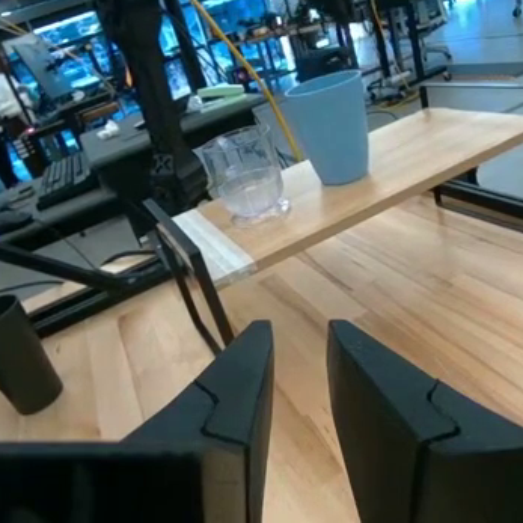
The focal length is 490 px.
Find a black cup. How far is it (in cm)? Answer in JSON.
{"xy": [8, 354], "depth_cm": 54.3}
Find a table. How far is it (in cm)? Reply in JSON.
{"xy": [505, 342], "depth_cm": 45.7}
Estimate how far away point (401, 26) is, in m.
4.153
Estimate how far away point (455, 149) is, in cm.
51.8
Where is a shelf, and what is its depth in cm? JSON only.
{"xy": [415, 171], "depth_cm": 49.7}
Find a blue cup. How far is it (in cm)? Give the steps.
Location: (330, 124)
Endpoints: (317, 77), (351, 181)
Apparent size = √((351 - 317)² + (181 - 77)²) = 109 px
Actual size ≈ 11.7 cm
Distance = focal length × actual size / apparent size = 490 × 11.7 / 109 = 52.6 cm
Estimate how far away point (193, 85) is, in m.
1.491
